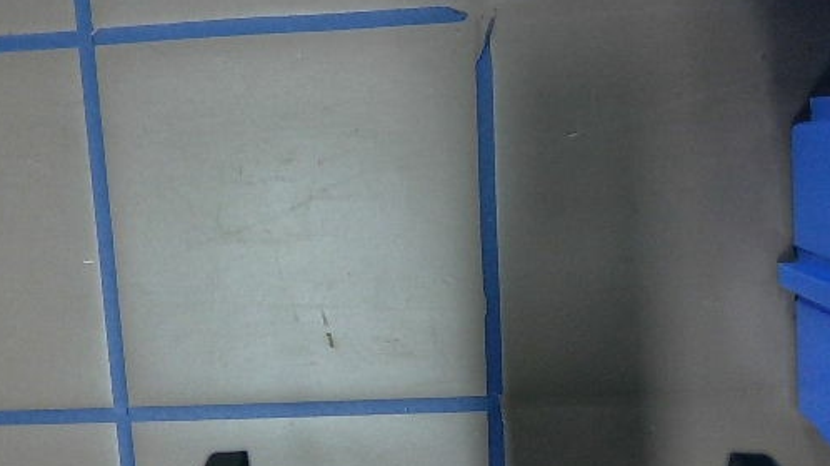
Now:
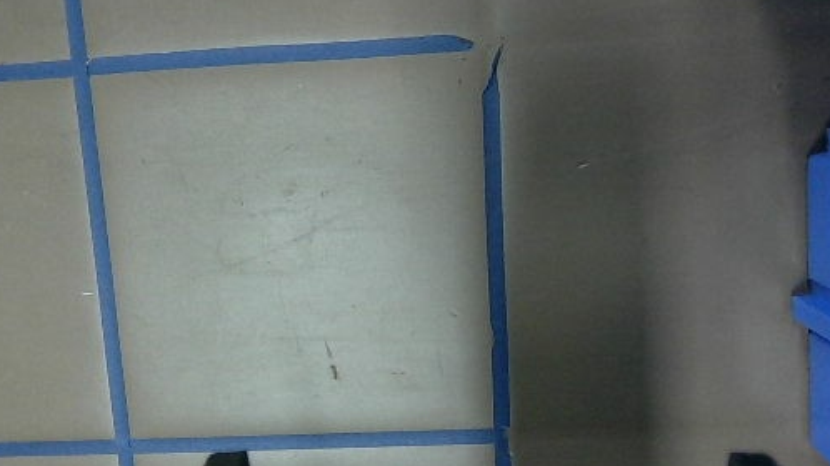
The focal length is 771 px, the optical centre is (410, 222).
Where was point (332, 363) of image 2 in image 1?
[328, 331]
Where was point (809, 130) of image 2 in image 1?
[793, 100]
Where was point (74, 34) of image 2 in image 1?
[79, 5]
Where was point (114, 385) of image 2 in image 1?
[112, 352]
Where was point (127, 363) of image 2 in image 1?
[126, 331]
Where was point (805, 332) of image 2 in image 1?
[792, 297]
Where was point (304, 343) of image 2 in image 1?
[300, 311]
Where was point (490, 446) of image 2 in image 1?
[484, 414]
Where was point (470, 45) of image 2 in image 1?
[464, 17]
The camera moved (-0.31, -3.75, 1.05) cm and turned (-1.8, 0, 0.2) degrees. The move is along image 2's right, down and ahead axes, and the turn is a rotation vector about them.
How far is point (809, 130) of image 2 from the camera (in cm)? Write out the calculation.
In image 1: (793, 100)
Lens distortion: small
Without the rotation = (793, 100) rotated by (1.8, 0, -0.2) degrees = (795, 74)
Shift in y = 74 − 130 = -56 px
Pixels from centre = 74 − 222 = -148 px
Depth = (focal length × move down − pixels from centre × move ahead) ÷ shift = (771 × (-3.75) − (-148) × 1.05) ÷ (-56) = (-2891.25 − (-155.4)) ÷ (-56) = -2735.85 ÷ (-56) = 48.9 cm
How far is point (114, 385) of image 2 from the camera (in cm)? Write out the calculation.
In image 1: (112, 352)
Lens distortion: small
Without the rotation = (112, 352) rotated by (1.8, 0, -0.2) degrees = (114, 328)
Shift in y = 328 − 385 = -57 px
Pixels from centre = 328 − 222 = 106 px
Depth = (focal length × move down − pixels from centre × move ahead) ÷ shift = (771 × (-3.75) − 106 × 1.05) ÷ (-57) = (-2891.25 − 111.3) ÷ (-57) = -3002.55 ÷ (-57) = 52.7 cm
